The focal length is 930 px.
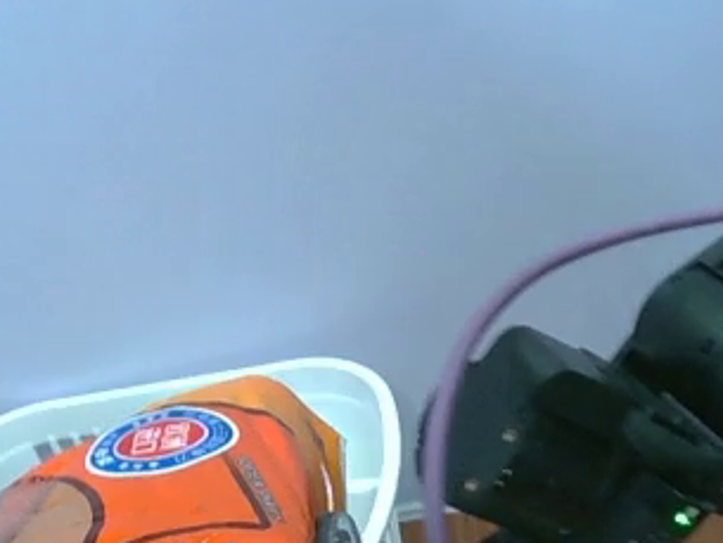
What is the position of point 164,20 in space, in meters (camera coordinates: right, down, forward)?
(-0.135, -0.171, 0.658)

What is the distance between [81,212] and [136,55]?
13.5cm

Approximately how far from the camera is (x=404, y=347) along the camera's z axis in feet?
2.622

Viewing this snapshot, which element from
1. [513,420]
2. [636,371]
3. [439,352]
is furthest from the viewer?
[439,352]

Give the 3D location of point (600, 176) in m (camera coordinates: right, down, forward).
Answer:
(0.184, -0.071, 0.723)

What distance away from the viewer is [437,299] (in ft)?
2.545

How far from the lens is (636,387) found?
34.1 centimetres

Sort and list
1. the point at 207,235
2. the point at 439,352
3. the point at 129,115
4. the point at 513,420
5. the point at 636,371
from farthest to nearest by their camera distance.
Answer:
the point at 439,352 → the point at 207,235 → the point at 129,115 → the point at 636,371 → the point at 513,420

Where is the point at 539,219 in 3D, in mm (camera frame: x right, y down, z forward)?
(141, -40, 740)

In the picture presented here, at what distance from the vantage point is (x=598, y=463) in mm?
324

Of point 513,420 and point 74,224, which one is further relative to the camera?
point 74,224

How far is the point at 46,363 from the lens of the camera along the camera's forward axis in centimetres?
80.2

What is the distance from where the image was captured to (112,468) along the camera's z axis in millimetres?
134

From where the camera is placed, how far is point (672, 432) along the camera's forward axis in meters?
0.323

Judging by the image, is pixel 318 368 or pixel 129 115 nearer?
pixel 129 115

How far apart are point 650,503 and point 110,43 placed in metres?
0.499

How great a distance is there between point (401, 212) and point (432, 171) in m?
0.040

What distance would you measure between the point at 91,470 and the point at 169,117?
0.585m

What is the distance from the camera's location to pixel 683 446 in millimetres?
318

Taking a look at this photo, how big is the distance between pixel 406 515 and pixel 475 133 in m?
0.340

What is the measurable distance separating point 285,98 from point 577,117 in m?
0.215

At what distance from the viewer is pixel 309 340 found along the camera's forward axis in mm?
793

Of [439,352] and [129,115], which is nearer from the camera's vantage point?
[129,115]
